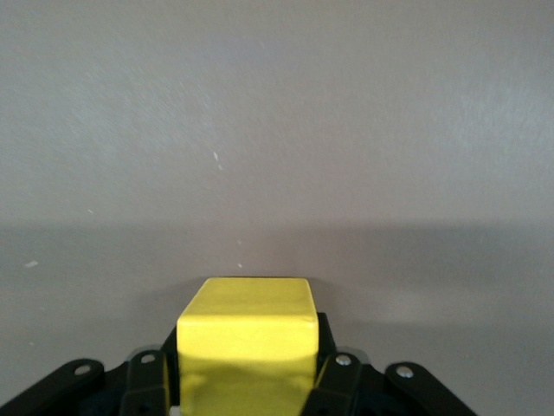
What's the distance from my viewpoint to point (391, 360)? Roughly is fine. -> Approximately 17 centimeters.
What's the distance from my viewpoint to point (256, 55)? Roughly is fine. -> Approximately 16 centimeters.
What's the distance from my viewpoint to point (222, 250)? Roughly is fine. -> Approximately 17 centimeters.
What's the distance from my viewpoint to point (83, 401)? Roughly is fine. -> Approximately 10 centimeters.
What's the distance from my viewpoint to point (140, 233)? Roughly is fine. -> Approximately 17 centimeters.
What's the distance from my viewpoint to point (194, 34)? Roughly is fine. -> Approximately 16 centimeters.
